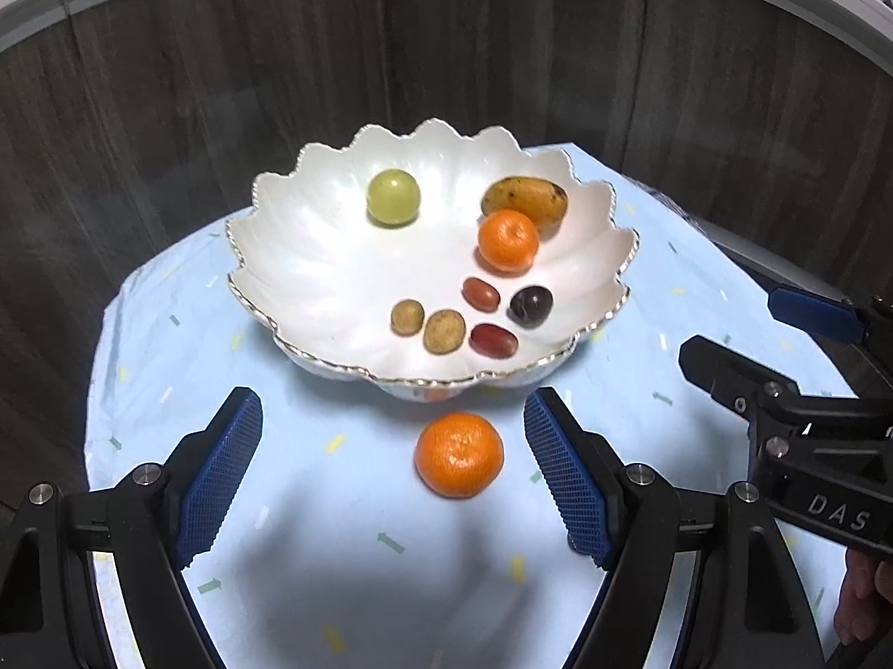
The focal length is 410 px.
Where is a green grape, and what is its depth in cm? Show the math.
Location: (391, 191)
Edge pixels: (393, 169), (393, 225)
Size in pixels = 225 - 169 = 56 px
Actual size ≈ 4.8 cm
Distance = focal length * actual size / size in pixels = 410 * 4.8 / 56 = 35.1 cm
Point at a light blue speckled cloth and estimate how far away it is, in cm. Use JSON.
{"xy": [340, 580], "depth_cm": 16.2}
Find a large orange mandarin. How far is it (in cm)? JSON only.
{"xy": [458, 448], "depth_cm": 18.3}
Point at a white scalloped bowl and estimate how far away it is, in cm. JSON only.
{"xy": [322, 274], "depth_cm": 31.2}
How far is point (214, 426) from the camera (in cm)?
9.0
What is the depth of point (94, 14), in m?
0.23
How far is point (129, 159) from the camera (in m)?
0.34
